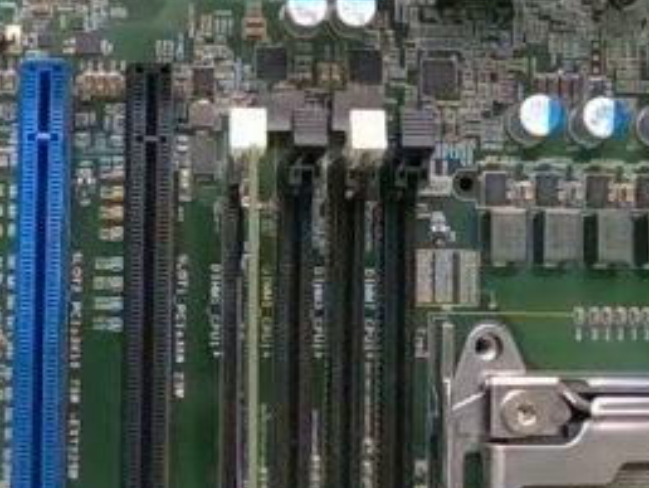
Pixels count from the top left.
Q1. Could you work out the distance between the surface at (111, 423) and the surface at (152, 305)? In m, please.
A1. The distance is about 0.025 m.

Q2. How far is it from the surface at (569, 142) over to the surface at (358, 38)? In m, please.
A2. 0.048 m or so.

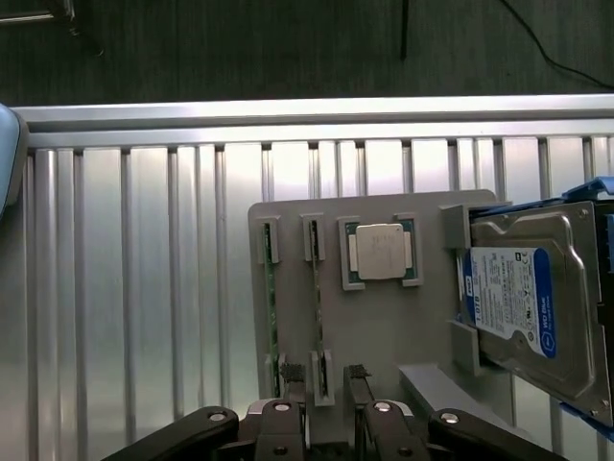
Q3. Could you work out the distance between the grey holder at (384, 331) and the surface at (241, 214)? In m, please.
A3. The distance is about 0.153 m.

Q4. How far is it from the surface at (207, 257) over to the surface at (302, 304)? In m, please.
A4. 0.088 m or so.

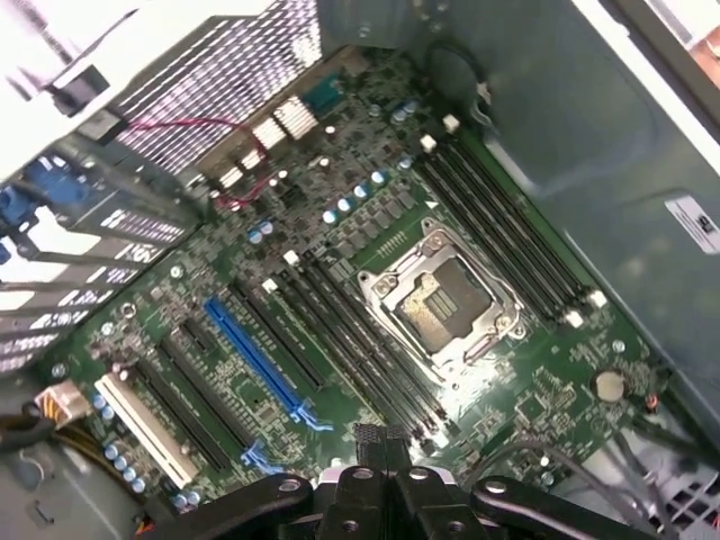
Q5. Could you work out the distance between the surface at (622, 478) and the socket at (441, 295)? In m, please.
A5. The distance is about 0.192 m.

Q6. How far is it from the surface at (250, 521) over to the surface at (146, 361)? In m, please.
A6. 0.240 m or so.

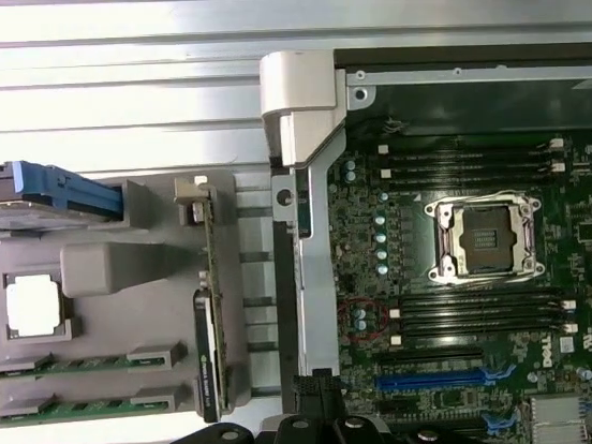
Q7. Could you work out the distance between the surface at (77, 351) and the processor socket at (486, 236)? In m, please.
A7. The distance is about 0.365 m.

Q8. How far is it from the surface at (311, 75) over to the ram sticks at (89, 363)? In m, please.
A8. 0.295 m or so.

